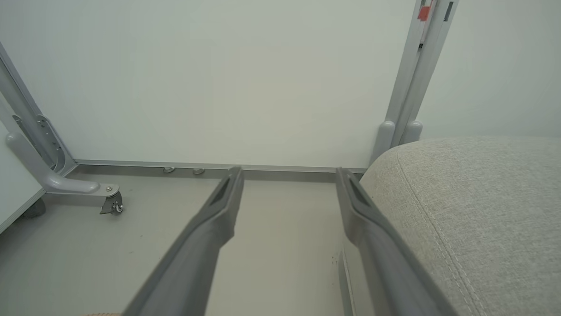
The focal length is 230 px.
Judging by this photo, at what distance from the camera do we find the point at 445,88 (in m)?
0.514

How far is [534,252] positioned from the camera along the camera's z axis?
174 mm

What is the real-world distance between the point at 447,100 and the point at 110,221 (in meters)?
0.895

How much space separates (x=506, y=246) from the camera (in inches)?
7.23

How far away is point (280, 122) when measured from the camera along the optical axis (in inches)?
23.17

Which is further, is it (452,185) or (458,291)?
(452,185)

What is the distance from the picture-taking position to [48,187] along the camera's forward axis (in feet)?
1.908

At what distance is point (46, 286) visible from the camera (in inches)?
18.17

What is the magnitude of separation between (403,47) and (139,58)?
580 mm

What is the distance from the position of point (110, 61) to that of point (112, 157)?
11.61 inches

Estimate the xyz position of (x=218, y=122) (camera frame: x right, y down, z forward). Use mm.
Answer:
(-161, -91, 600)

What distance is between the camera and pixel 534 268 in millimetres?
165

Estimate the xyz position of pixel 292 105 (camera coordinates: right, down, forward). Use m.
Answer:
(0.029, -0.126, 0.562)

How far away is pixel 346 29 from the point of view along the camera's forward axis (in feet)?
1.519

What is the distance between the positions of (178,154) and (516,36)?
2.754 feet

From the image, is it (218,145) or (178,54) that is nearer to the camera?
(178,54)

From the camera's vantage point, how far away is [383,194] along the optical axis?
11.43 inches

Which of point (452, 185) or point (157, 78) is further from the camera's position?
point (157, 78)

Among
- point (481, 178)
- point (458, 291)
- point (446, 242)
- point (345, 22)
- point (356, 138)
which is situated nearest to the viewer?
point (458, 291)

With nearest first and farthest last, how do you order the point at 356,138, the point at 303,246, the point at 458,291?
the point at 458,291, the point at 303,246, the point at 356,138

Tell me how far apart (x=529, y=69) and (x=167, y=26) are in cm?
78.3

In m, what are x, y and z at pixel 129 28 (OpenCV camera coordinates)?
(-0.320, -0.276, 0.477)

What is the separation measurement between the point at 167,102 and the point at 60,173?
0.424 meters
